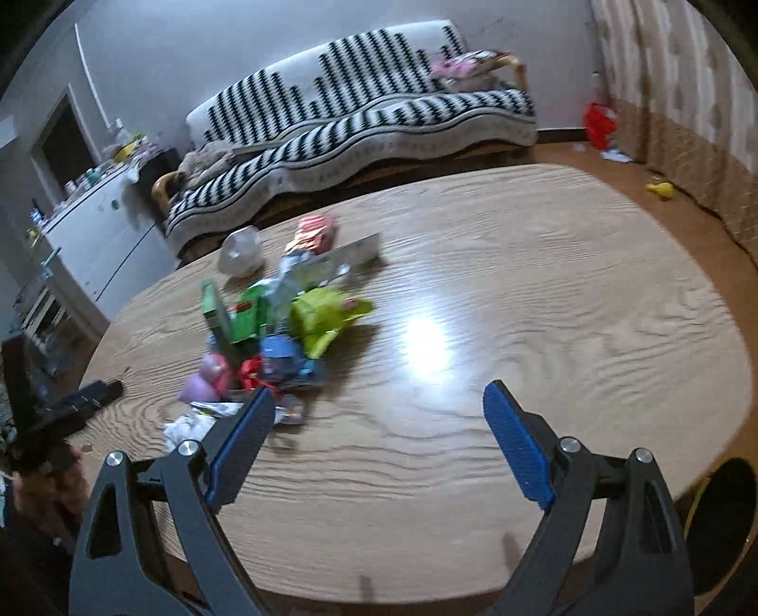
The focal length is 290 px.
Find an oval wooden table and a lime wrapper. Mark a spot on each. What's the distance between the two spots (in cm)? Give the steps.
Oval wooden table: pixel (569, 285), depth ≈ 24.7 cm
Lime wrapper: pixel (327, 318), depth ≈ 26.2 cm
Offset across the image ≈ 24.0 cm
Depth offset = 26.2 − 24.7 = 1.5 cm
Total distance = √(offset across the image² + depth offset²) = √(24.0² + 1.5²) = 24.0 cm
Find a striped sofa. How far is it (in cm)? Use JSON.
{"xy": [360, 128], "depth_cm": 90.5}
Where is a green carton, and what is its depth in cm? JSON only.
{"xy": [244, 315], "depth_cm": 27.1}
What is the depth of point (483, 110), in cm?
83.3
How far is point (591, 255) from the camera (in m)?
0.263
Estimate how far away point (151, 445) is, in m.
0.250
